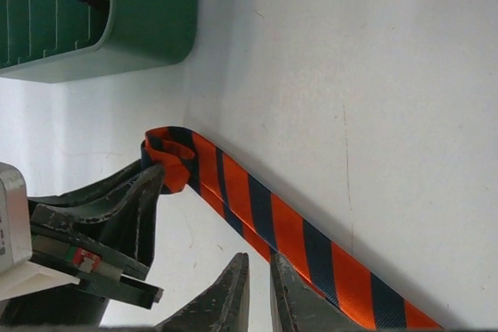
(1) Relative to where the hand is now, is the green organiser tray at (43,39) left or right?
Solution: left
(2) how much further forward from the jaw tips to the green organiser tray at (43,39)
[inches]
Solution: about 11.7 in
